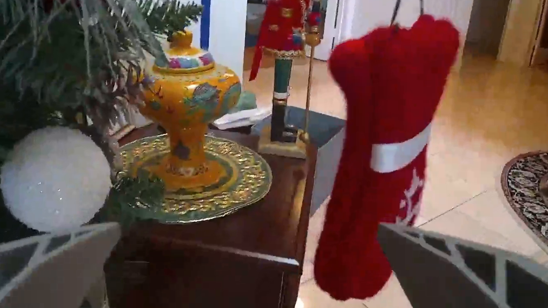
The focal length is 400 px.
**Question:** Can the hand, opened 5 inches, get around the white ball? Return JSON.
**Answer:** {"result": true}

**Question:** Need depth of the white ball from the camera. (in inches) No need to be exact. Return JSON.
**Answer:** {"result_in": 9}

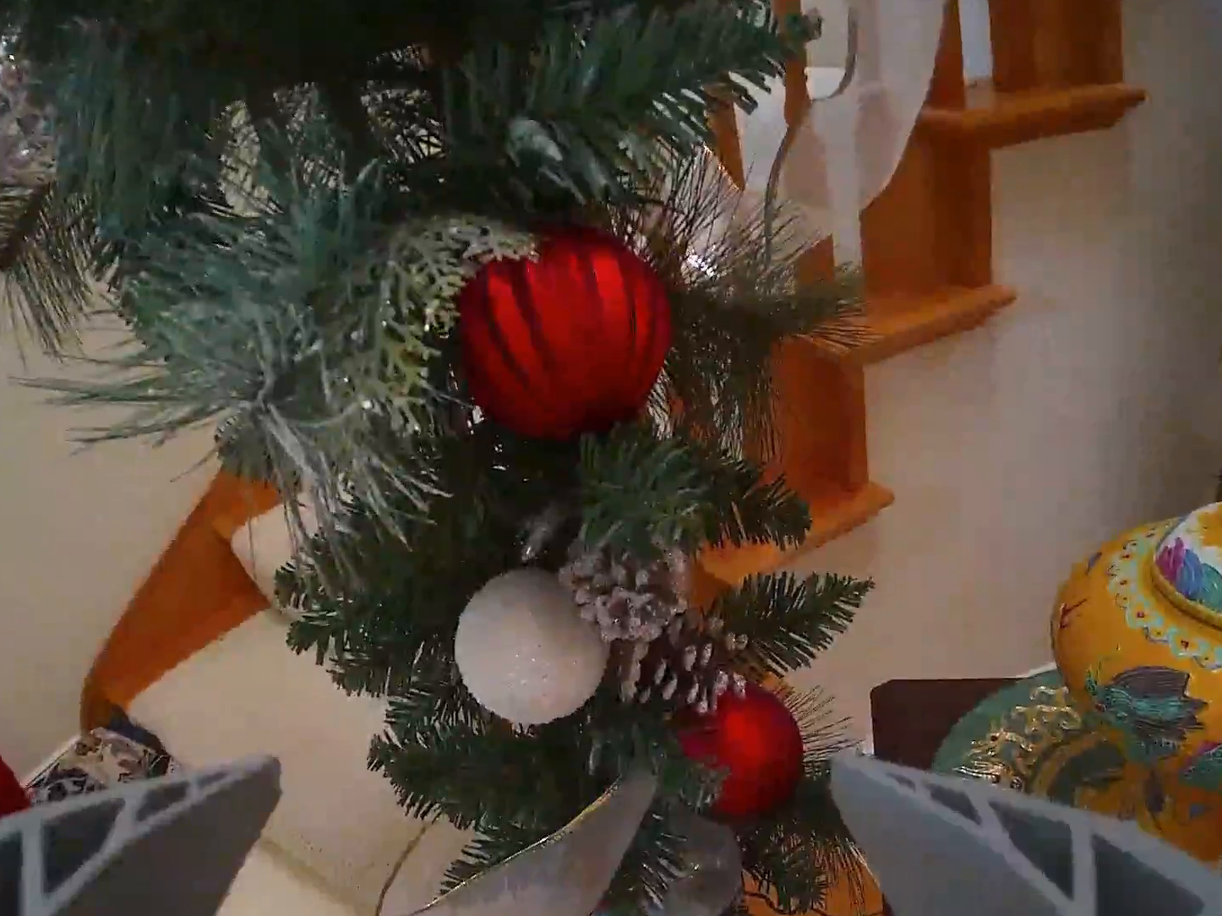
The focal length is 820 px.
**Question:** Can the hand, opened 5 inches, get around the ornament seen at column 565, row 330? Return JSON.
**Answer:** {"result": true}

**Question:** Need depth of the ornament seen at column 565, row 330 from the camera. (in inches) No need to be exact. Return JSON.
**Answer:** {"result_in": 10}

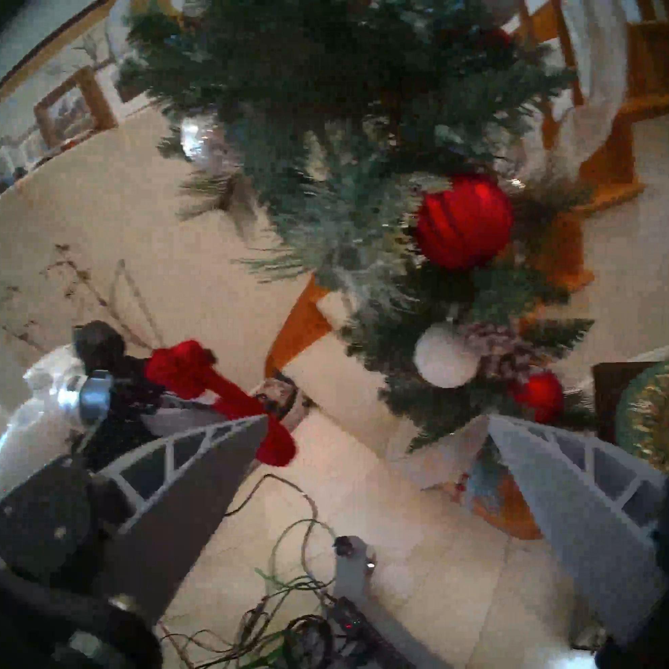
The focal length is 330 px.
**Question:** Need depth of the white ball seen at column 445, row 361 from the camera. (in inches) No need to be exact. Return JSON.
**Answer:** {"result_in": 13}

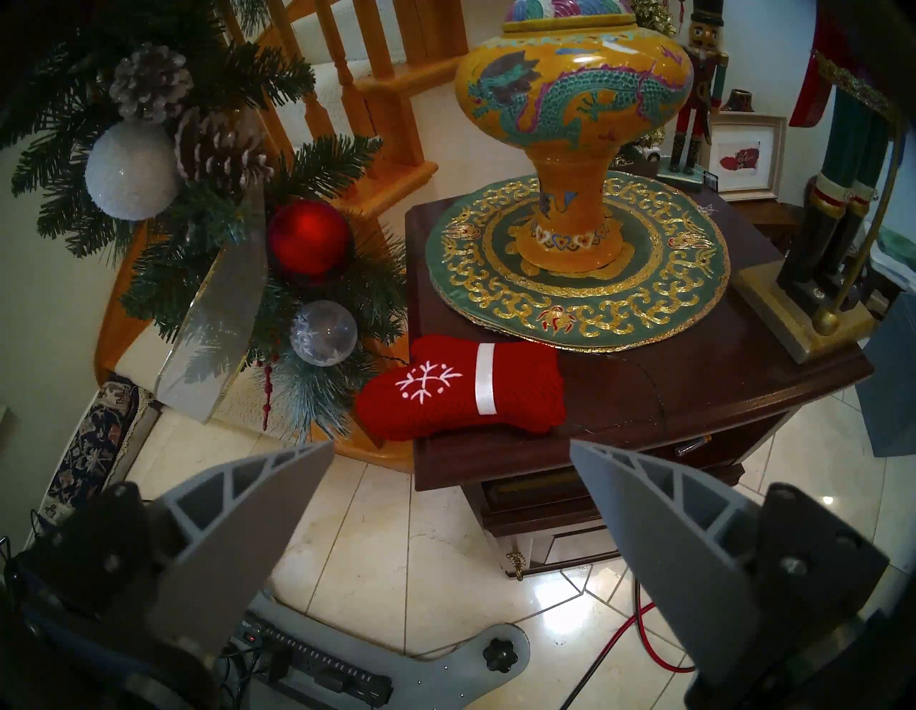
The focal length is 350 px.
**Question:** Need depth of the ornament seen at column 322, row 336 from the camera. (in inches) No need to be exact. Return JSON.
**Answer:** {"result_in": 15}

